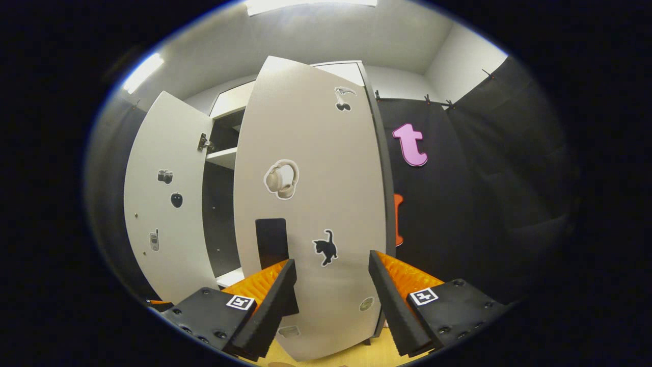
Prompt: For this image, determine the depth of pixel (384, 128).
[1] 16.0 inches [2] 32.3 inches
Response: [2]

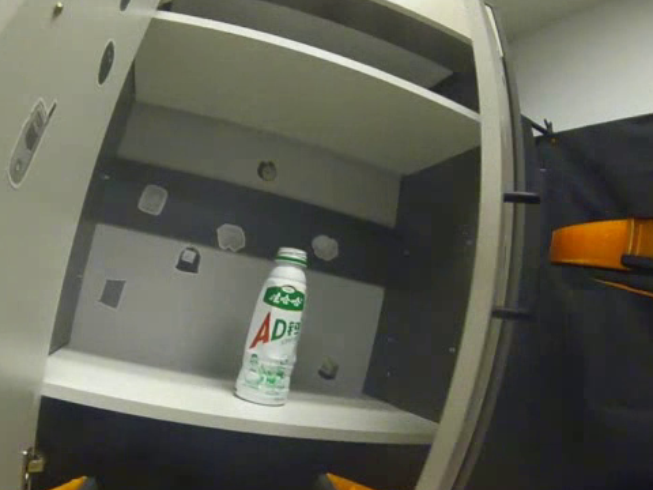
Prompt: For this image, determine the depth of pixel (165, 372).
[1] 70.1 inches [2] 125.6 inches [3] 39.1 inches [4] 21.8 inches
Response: [4]

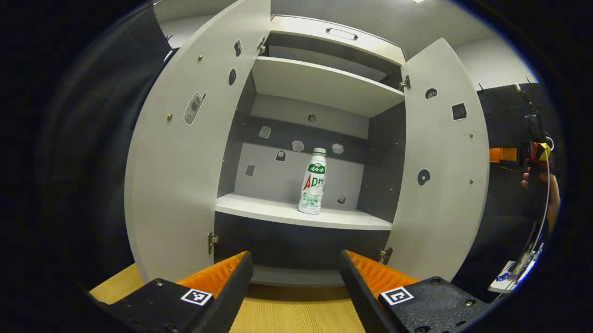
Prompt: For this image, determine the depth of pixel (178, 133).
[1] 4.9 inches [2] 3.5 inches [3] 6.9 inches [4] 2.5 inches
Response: [3]

